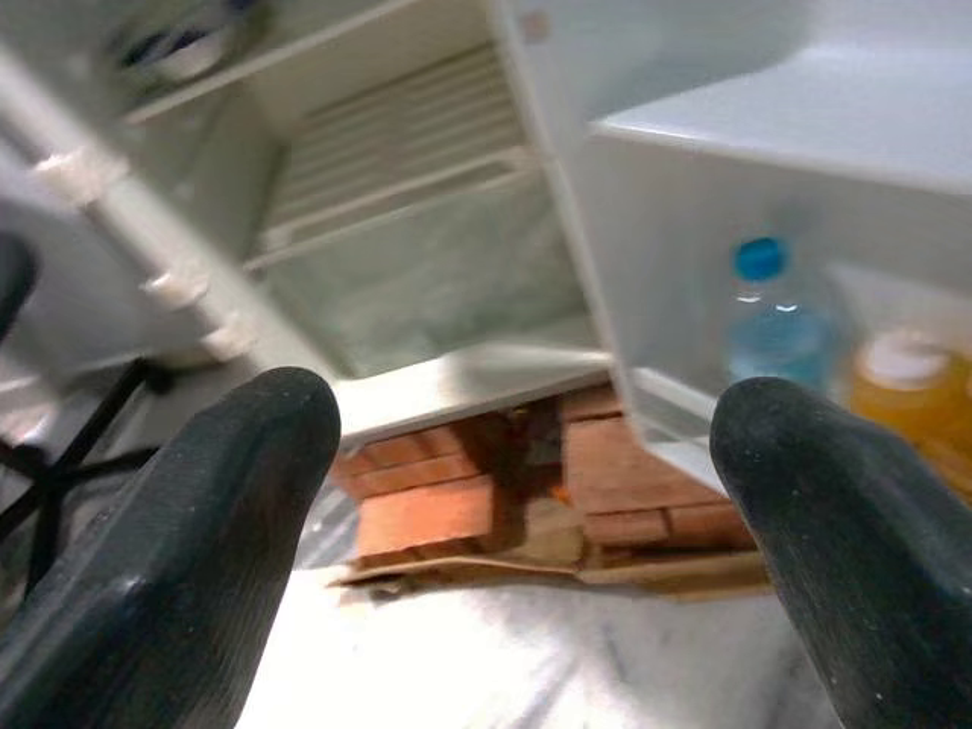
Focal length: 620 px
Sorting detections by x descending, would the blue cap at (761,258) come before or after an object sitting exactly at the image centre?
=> Before
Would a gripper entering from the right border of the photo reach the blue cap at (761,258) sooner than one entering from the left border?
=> Yes
